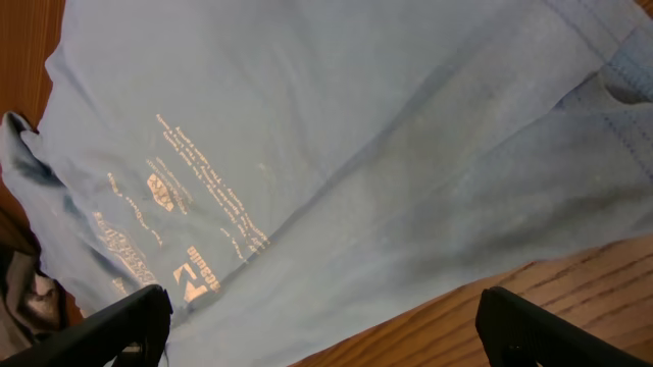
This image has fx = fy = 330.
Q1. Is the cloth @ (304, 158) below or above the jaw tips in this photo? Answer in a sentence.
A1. In the photo, the cloth @ (304, 158) is above the jaw tips.

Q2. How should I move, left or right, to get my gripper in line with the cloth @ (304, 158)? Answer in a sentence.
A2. Relative to the gripper, the cloth @ (304, 158) is on the left.

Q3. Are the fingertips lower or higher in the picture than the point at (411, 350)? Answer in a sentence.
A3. The fingertips are higher in the picture.

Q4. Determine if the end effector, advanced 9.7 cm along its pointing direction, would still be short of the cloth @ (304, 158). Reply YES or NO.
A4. YES

